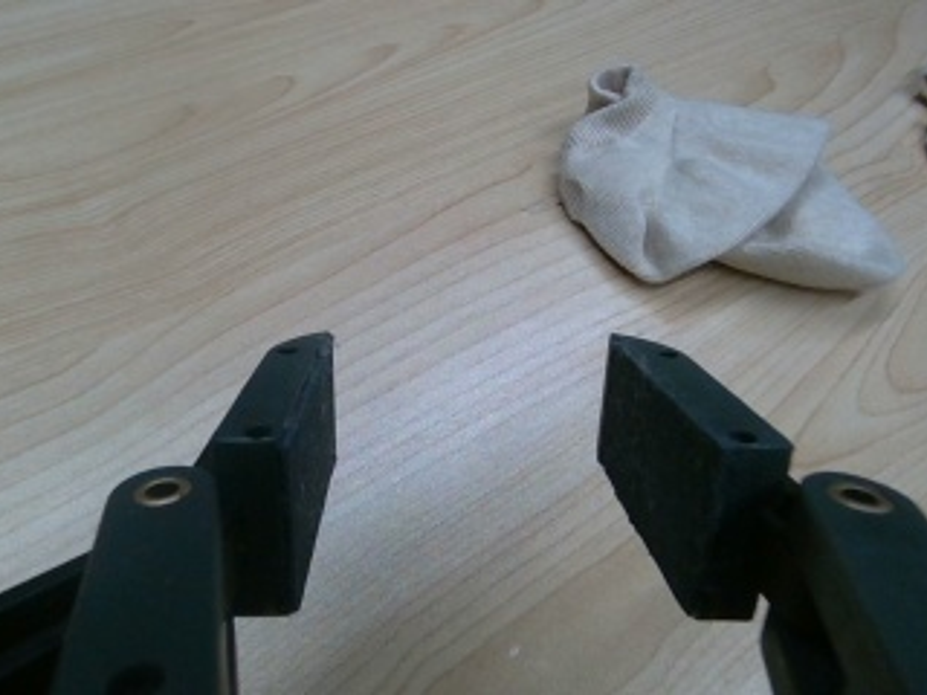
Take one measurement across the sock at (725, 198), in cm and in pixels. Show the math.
Physical size ≈ 11.0 cm
Edge pixels: (562, 151), (893, 247)
Size in pixels = √((893 − 562)² + (247 − 151)²) = 345 px
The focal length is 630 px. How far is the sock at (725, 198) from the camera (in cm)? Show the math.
Depth = focal length × physical size / size in pixels = 630 × 11.0 / 345 = 20.1 cm
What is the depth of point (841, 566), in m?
0.057
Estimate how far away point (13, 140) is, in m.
0.228
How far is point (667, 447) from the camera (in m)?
0.083
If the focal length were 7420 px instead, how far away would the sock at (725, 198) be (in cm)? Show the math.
Depth = focal length × physical size / size in pixels = 7420 × 11.0 / 345 = 236.6 cm
